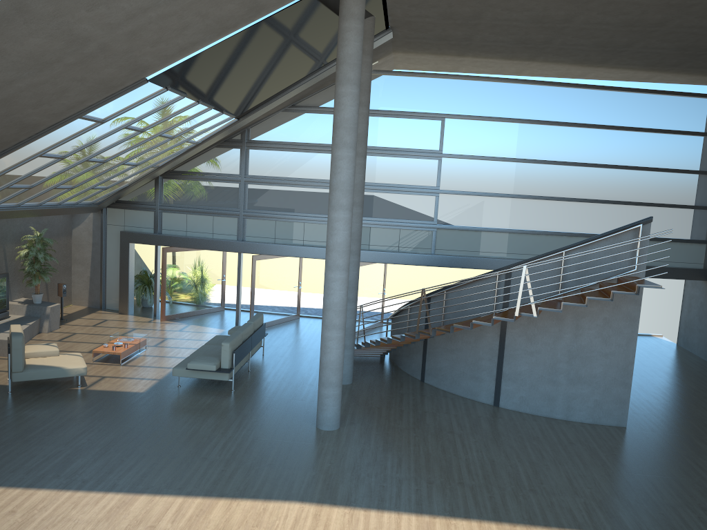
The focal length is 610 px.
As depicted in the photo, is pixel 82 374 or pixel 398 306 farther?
pixel 398 306

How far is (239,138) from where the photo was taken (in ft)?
51.5

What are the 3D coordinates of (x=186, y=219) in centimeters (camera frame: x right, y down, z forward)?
(-443, -120, 1626)

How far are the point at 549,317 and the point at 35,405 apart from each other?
8.70 meters

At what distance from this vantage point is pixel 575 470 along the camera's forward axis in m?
8.74

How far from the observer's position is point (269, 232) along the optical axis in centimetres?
1585

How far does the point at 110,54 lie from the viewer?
7872 millimetres

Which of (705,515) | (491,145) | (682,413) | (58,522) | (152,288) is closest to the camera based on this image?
(58,522)

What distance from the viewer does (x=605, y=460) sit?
9.15m

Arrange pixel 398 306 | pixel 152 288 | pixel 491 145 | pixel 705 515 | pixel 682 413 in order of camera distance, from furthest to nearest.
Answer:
pixel 398 306
pixel 152 288
pixel 491 145
pixel 682 413
pixel 705 515

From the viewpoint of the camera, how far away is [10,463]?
26.0 feet

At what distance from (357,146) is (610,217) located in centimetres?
796

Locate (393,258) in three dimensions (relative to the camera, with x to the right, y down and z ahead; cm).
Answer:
(99, -16, 1533)

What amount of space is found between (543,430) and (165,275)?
10.3m

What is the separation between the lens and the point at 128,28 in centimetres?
740

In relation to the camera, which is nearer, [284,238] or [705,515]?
[705,515]

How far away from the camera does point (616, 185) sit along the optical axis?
15.7 m

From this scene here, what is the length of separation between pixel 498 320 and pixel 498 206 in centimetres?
600

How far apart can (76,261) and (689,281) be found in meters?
17.1

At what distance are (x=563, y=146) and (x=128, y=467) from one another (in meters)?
12.4

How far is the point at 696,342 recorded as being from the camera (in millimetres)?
16207

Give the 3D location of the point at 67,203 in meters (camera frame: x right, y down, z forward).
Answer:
(-6.85, -1.46, 14.65)

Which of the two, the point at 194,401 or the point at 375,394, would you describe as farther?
the point at 375,394
